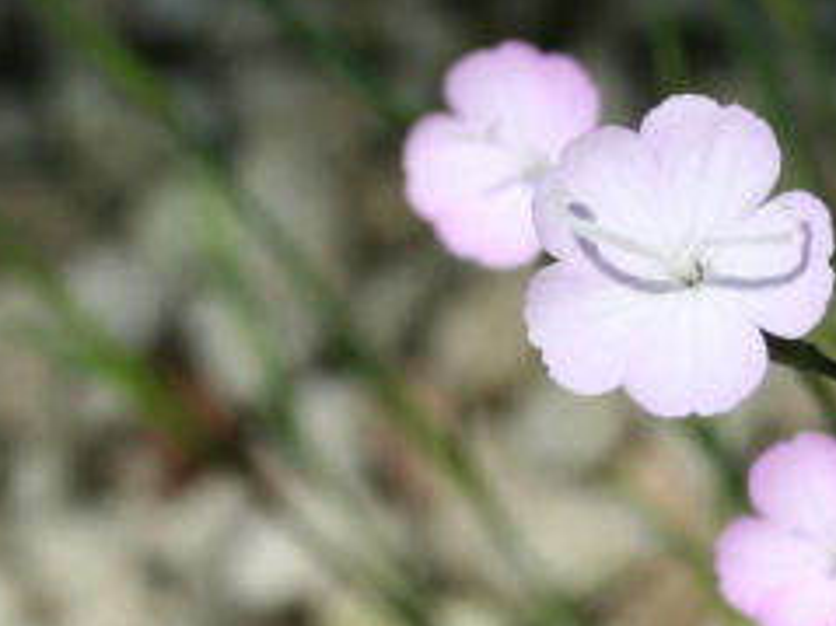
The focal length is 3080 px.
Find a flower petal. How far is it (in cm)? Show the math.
Location: (470, 194)
Endpoints: (414, 124), (522, 264)
Size in pixels = √((522 - 414)² + (264 - 124)²) = 177 px
Physical size ≈ 1.4 cm
Distance from the camera = focal length × physical size / size in pixels = 3080 × 1.4 / 177 = 24.4 cm
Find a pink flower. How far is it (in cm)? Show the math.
Location: (676, 260)
Endpoints: (589, 393), (764, 120)
Size in pixels = √((764 - 589)² + (393 - 120)²) = 324 px
Physical size ≈ 2.3 cm
Distance from the camera = focal length × physical size / size in pixels = 3080 × 2.3 / 324 = 21.9 cm
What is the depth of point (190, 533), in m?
0.457
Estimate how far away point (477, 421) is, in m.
0.468
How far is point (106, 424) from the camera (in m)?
0.473
